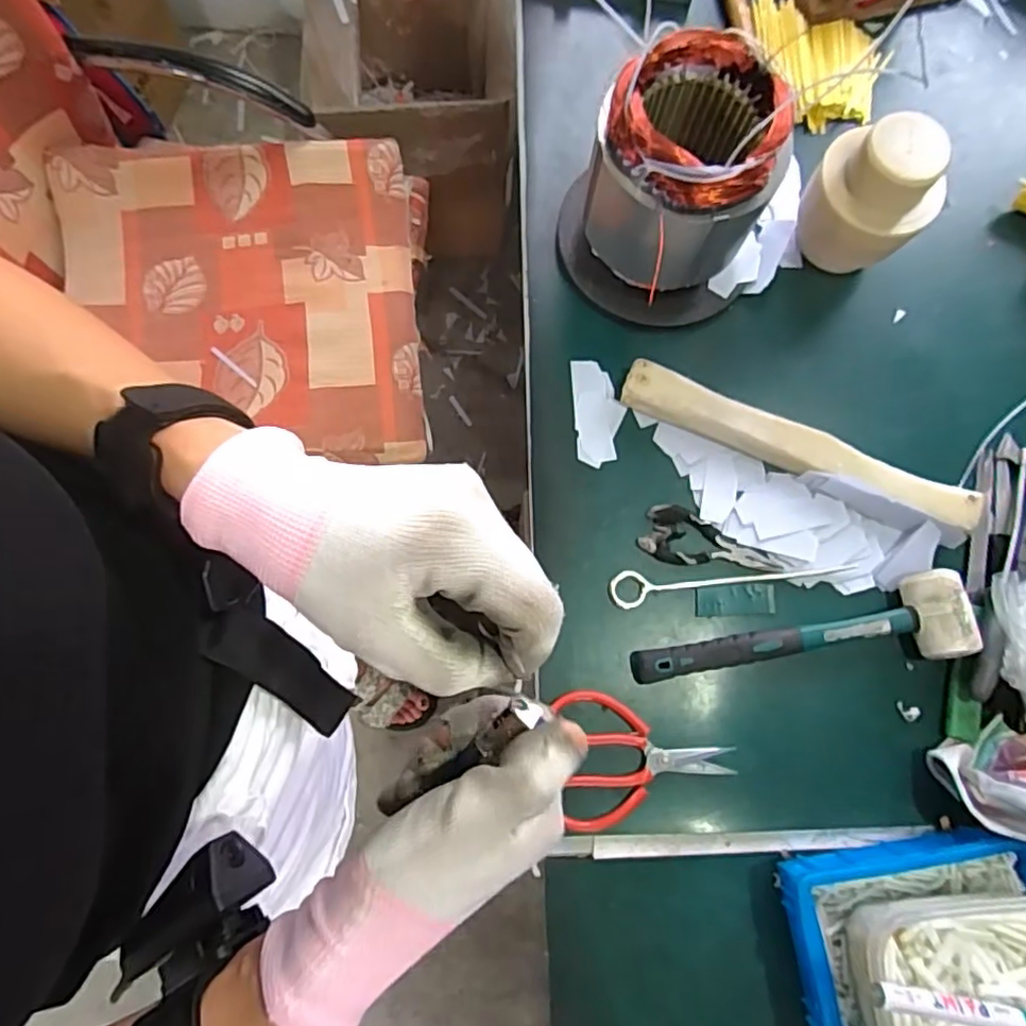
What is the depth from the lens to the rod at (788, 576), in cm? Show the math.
Opposite edges: (616, 575), (852, 570)
Physical size across the view ≈ 21.1 cm
Size in the image = √((852 − 616)² + (575 − 570)²) = 236 px
Focal length ≈ 650 px
Distance from the camera = focal length × physical size ÷ size in the image = 650 × 21.1 ÷ 236 = 58.1 cm
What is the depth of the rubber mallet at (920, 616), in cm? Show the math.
Opposite edges: (630, 667), (973, 609)
Physical size across the view ≈ 29.5 cm
Size in the image = √((973 − 630)² + (667 − 609)²) = 348 px
Distance from the camera = focal length × physical size ÷ size in the image = 650 × 29.5 ÷ 348 = 55.1 cm
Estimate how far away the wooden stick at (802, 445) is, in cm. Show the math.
Opposite edges: (625, 379), (978, 521)
Physical size across the view ≈ 34.8 cm
Size in the image = √((978 − 625)² + (521 − 379)²) = 380 px
Distance from the camera = focal length × physical size ÷ size in the image = 650 × 34.8 ÷ 380 = 59.5 cm
